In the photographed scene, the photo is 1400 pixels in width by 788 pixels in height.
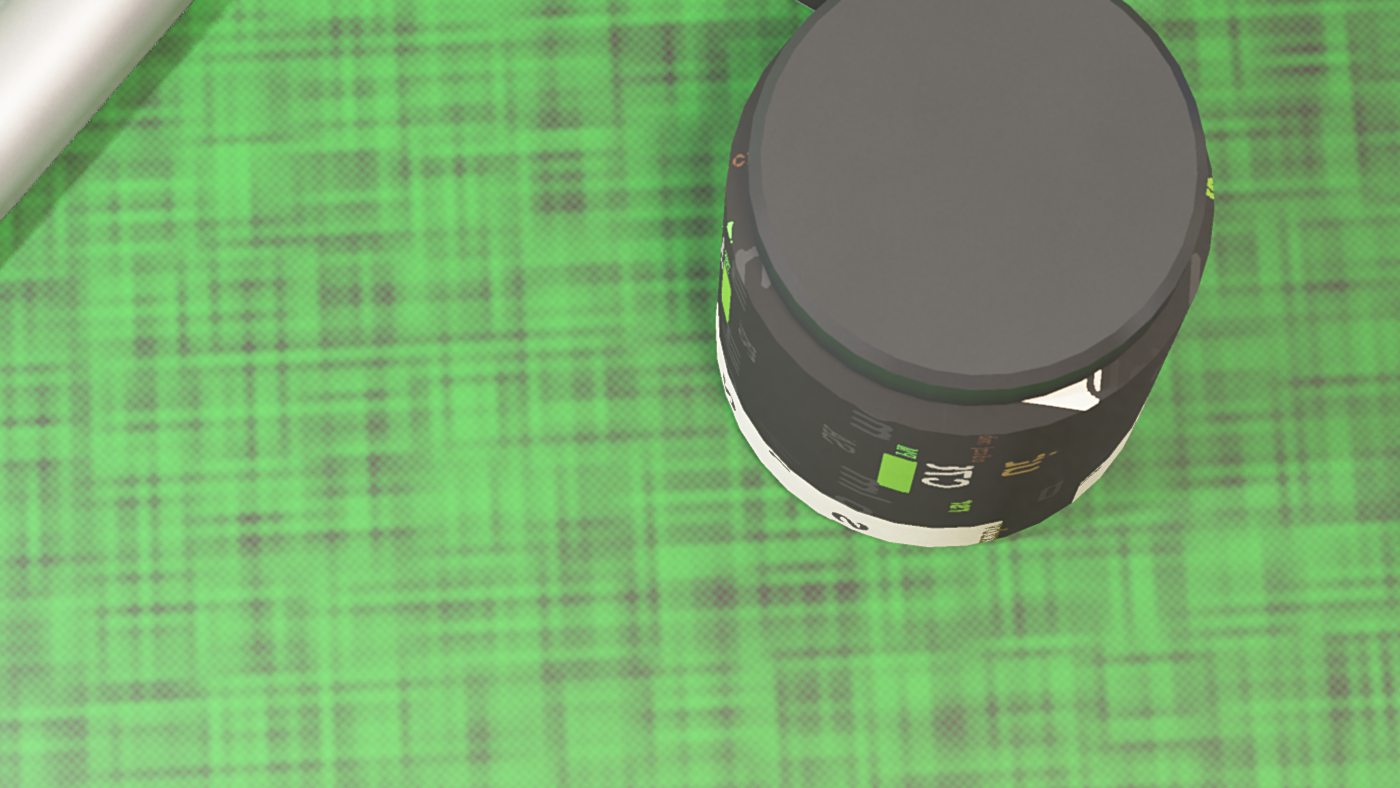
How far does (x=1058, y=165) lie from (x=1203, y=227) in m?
0.03

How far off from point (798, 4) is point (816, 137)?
0.13m

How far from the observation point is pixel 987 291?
739mm

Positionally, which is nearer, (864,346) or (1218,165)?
(864,346)

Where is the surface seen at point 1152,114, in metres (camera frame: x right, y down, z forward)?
(0.073, -0.045, 0.746)

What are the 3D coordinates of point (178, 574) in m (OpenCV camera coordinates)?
(-0.095, 0.033, 0.844)

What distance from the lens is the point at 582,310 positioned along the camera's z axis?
0.86 m

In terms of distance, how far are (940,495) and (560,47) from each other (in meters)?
0.13

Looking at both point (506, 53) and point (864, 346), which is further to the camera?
point (506, 53)

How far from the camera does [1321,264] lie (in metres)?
0.86

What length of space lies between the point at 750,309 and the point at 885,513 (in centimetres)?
7.1

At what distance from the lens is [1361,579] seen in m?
0.85

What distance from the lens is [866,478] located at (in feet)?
2.62

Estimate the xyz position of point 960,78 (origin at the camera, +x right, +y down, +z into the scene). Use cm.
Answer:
(4.2, -5.1, 74.7)

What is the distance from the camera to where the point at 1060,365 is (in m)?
0.74

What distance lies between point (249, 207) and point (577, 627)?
0.10 meters

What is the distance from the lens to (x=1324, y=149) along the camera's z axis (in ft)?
2.84

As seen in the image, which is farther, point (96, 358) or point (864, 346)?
point (96, 358)

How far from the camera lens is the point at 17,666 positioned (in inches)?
33.04

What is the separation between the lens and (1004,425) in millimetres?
753

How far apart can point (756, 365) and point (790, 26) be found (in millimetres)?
104
